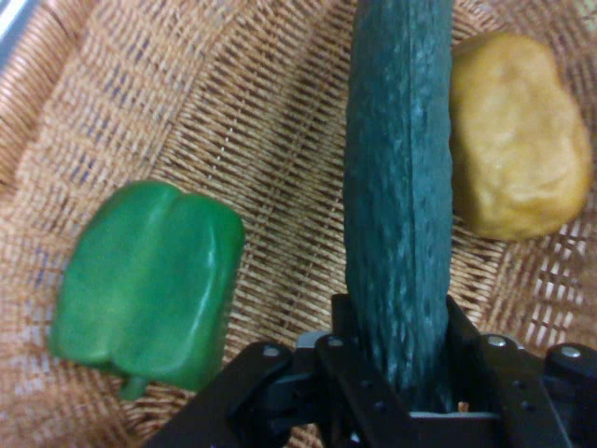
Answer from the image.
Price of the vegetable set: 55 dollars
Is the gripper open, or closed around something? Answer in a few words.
Closed around something

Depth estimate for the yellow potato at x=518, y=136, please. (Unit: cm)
22.7 cm

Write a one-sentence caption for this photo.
A robot gripper holds a cucumber above a woven basket containing a green pepper and a potato.

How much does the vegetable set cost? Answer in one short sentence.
The vegetable set costs 55 dollars.

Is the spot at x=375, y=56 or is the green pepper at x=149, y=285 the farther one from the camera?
The green pepper at x=149, y=285

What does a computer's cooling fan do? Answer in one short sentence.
It moves air through the computer to carry heat away from its parts.

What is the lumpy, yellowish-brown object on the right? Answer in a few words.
A potato

